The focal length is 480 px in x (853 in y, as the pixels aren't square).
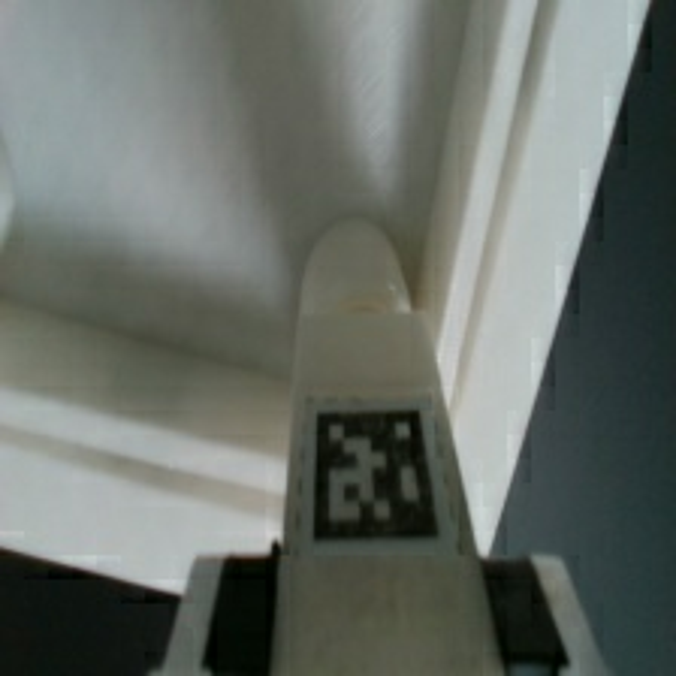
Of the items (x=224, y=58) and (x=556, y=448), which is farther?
(x=556, y=448)

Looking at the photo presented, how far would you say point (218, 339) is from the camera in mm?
148

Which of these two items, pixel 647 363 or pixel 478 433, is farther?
pixel 647 363

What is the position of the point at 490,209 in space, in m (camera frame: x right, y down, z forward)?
(0.036, -0.017, 0.118)

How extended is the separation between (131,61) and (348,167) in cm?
6.0

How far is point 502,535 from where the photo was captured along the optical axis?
182 millimetres

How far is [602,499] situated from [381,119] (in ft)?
0.399

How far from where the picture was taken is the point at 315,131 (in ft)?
0.440

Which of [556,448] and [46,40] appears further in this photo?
[556,448]

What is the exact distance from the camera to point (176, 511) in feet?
0.448

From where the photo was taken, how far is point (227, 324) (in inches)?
5.78

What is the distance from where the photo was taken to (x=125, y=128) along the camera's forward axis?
13.0 cm

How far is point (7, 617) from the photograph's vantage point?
0.172 m

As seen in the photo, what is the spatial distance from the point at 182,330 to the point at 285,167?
0.043m

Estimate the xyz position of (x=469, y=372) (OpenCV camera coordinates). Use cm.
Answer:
(3.4, 0.6, 12.7)

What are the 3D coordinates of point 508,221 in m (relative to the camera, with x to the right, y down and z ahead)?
(0.041, -0.015, 0.117)

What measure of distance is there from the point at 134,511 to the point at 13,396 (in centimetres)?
3.5

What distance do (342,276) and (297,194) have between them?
0.107ft

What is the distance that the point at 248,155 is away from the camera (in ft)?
0.442

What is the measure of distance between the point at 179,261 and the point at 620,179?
0.135m

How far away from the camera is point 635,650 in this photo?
208 millimetres
